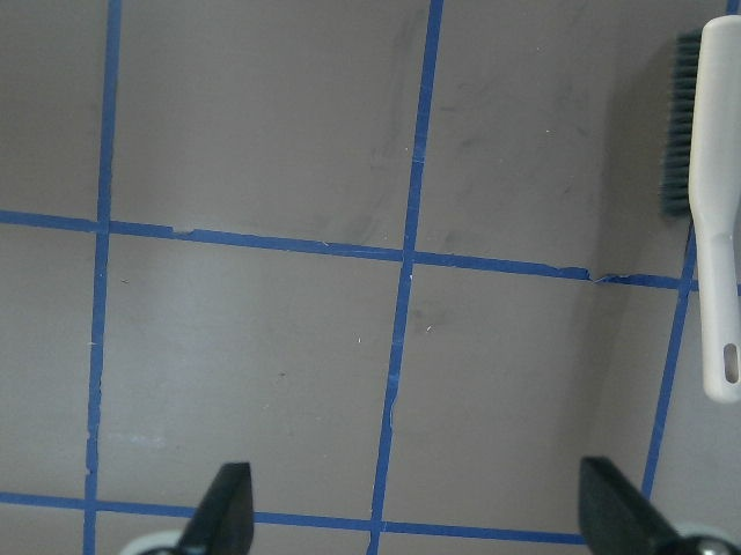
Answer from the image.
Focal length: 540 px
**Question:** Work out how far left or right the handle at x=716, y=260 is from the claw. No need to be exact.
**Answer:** Estimate: 23 centimetres right.

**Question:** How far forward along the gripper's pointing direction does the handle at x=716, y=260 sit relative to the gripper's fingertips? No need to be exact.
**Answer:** Close to 24 centimetres.

